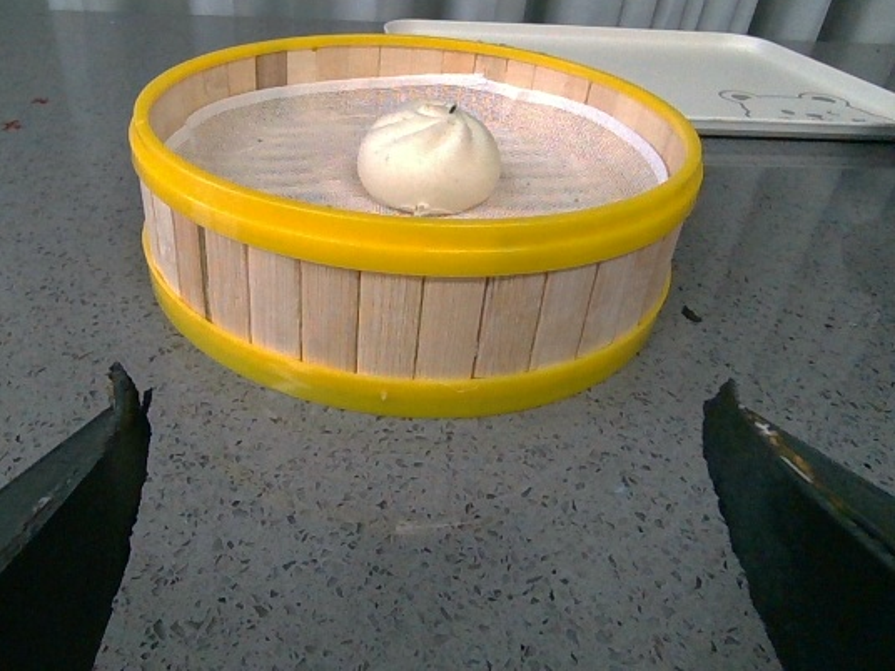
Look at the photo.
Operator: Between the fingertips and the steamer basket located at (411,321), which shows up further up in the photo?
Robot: The steamer basket located at (411,321).
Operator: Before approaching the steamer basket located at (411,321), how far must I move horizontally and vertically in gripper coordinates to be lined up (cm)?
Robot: 0.6 centimetres to the right; 3.5 centimetres down.
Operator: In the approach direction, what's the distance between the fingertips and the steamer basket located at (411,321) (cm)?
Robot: 8.1 centimetres.
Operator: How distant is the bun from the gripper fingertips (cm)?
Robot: 17.2 centimetres.
